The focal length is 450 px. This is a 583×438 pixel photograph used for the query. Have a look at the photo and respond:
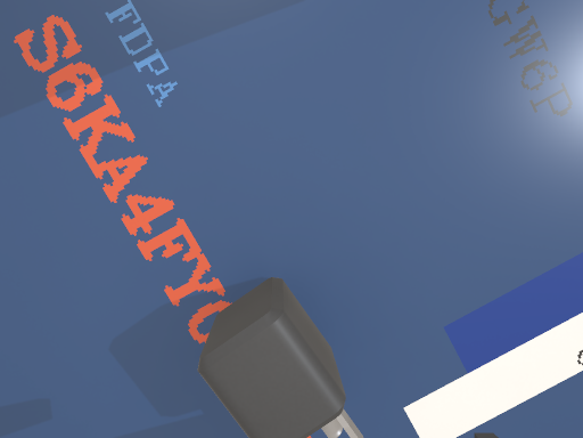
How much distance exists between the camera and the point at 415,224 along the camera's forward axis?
0.414 feet

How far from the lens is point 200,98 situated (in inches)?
4.73

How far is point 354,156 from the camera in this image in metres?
0.123

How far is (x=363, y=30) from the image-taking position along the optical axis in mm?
119

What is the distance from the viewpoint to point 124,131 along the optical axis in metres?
0.120

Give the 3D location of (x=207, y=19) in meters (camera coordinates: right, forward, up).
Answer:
(-0.022, 0.118, 0.053)

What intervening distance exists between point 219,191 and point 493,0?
9.0 cm

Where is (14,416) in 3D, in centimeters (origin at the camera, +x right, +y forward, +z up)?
(-8.0, 12.9, -5.7)

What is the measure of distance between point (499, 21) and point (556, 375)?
0.104m

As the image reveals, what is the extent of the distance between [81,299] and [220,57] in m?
0.077

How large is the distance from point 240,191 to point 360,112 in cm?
3.9

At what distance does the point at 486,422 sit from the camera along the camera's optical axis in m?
0.134

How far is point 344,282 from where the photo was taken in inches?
5.02

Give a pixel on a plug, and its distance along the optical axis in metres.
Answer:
(274,367), 0.094 metres

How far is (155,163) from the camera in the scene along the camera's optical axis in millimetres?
122
